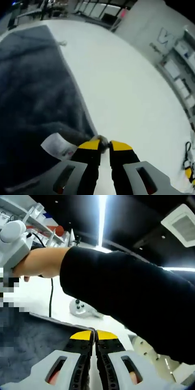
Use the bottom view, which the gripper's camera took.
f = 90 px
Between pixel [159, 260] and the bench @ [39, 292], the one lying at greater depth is pixel [159, 260].
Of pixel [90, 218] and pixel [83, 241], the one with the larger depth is pixel [83, 241].
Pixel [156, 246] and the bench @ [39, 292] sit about 3.5 metres from each other.
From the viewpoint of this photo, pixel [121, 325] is 0.3 metres away.
